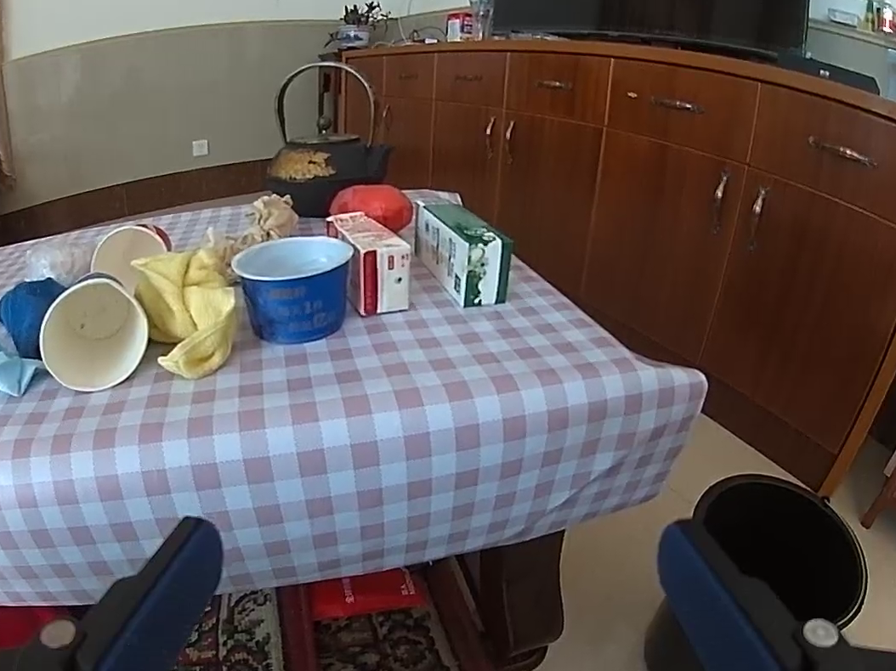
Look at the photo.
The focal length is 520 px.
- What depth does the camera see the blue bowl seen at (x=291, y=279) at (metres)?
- 0.305 m.
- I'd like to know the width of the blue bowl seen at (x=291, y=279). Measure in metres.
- Something like 0.067 m.
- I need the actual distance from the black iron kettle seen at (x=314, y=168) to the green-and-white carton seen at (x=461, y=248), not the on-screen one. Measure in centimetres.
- 26.7 cm
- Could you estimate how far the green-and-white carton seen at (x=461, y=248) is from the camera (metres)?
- Roughly 0.374 m from the viewpoint.
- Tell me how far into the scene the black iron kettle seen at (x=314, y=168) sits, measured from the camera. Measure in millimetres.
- The depth is 542 mm.
